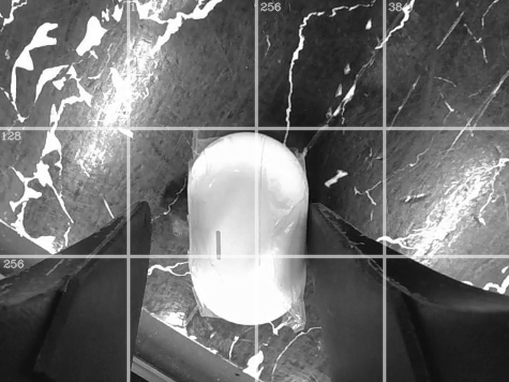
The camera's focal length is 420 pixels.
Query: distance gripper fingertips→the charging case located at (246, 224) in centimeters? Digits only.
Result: 1.9
